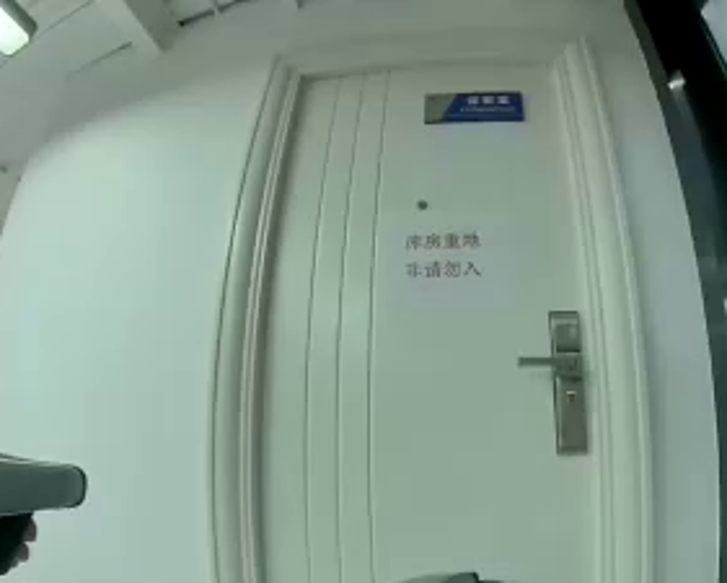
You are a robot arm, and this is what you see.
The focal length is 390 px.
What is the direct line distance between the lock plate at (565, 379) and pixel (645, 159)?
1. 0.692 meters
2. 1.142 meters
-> 1. 0.692 meters
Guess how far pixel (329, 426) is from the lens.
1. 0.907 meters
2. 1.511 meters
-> 1. 0.907 meters
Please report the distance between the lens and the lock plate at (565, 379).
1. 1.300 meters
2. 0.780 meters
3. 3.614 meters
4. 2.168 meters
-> 2. 0.780 meters
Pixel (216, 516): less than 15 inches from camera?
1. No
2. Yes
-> 1. No
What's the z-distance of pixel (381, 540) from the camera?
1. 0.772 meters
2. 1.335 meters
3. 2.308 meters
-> 1. 0.772 meters
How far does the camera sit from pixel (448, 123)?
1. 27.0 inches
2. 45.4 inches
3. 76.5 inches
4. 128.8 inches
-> 2. 45.4 inches
